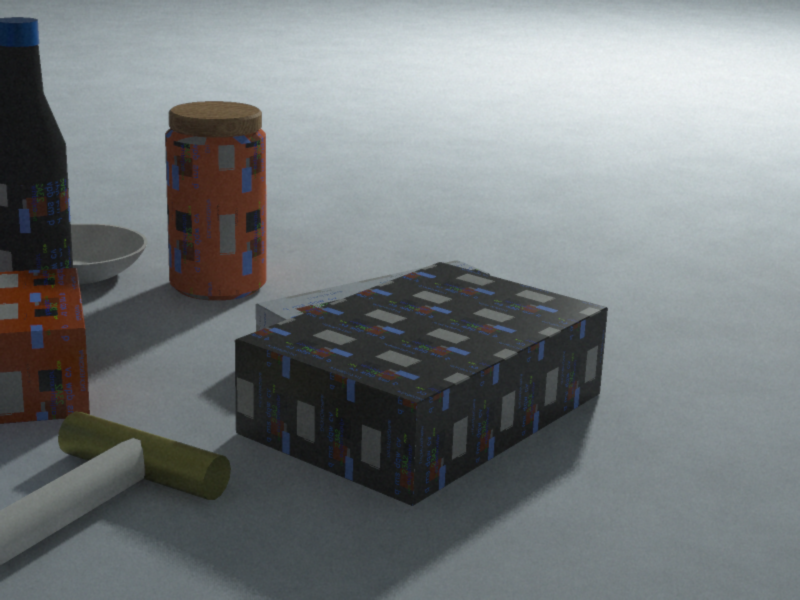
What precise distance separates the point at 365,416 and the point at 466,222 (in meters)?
0.58

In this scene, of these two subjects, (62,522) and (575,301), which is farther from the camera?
(575,301)

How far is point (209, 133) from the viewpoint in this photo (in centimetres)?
101.8

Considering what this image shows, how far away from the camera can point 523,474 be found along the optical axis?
31.32 inches

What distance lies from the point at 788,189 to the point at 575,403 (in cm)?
70.0

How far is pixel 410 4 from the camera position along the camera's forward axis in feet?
9.67

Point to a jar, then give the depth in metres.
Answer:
(216, 199), 1.033 metres

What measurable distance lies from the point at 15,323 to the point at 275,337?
17.0 cm

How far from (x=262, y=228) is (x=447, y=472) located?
1.205 ft

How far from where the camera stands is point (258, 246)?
1070 millimetres

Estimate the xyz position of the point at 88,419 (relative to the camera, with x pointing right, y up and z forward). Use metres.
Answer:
(-0.190, -0.073, 0.788)

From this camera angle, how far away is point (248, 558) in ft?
2.28

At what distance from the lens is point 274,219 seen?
1295 mm

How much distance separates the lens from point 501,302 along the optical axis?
89.2 cm

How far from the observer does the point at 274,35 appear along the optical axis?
2.44 metres

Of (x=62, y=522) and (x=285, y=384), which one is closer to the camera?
(x=62, y=522)

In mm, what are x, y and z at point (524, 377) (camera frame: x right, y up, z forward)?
(79, -49, 821)

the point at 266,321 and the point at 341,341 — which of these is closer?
the point at 341,341

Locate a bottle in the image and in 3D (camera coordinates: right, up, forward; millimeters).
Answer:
(30, 159), at (-271, 103, 949)
